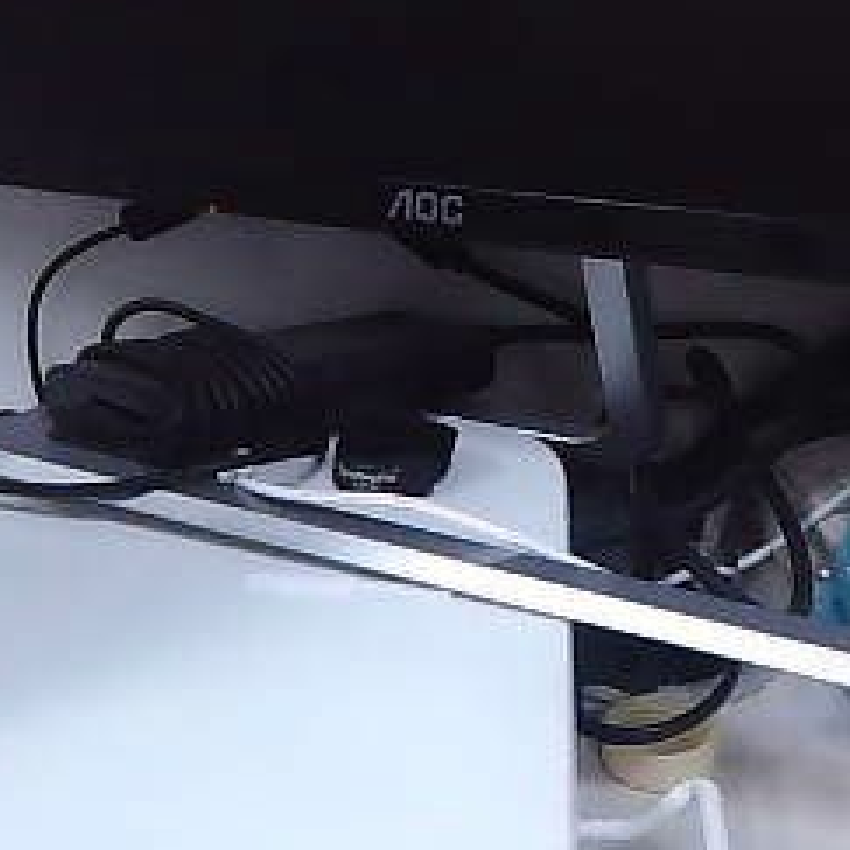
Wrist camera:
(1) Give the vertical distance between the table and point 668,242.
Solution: 8.2 cm
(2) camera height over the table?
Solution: 19.3 cm
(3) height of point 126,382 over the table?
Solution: 3.3 cm
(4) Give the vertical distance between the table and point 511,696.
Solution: 0.0 cm
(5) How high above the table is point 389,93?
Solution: 11.6 cm
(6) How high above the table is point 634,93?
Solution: 11.9 cm
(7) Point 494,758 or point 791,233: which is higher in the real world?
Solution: point 791,233
